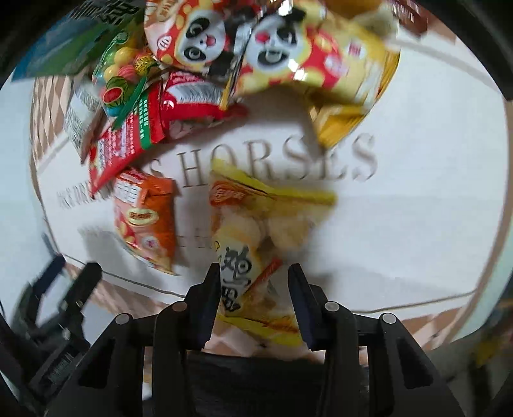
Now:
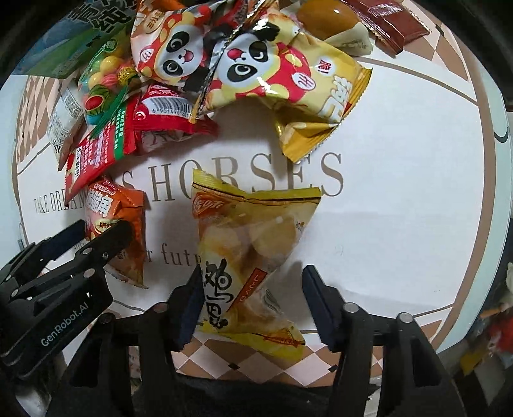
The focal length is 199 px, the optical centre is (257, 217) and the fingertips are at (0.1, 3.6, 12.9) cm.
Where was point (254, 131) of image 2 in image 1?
[286, 114]
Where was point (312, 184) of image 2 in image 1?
[346, 167]
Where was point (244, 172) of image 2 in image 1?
[277, 156]
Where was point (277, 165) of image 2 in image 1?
[312, 148]
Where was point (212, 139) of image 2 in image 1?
[242, 123]
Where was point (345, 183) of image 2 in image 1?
[379, 165]
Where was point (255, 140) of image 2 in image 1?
[287, 124]
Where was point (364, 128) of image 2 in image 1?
[395, 111]
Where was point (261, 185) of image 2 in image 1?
[294, 169]
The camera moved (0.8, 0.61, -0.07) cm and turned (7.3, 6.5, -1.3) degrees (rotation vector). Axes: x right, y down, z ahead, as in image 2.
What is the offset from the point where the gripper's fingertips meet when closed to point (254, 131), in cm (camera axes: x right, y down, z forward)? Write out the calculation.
In image 1: (286, 114)
Lens distortion: too large to triangulate
Estimated depth ~ 12.5 cm
Right of the camera ~ -0.2 cm
Down from the camera ~ -5.8 cm
From the fingertips = (right, down, depth) - fingertips = (-0.2, -5.8, 12.5) - (0.1, 3.6, 12.9) = (-0.3, -9.4, -0.4) cm
Is that point where the fingertips would close? no
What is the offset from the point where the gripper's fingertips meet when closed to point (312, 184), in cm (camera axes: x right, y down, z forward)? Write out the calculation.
In image 1: (346, 167)
Lens distortion: too large to triangulate
Estimated depth ~ 13.1 cm
Right of the camera = (x - centre x) * depth / focal length = (312 - 257) * 13.1 / 199 = 3.6 cm
Down from the camera = (y - centre y) * depth / focal length = (184 - 217) * 13.1 / 199 = -2.2 cm
From the fingertips = (right, down, depth) - fingertips = (3.6, -2.2, 13.1) - (0.1, 3.6, 12.9) = (3.5, -5.8, 0.2) cm
Is that point where the fingertips would close? no
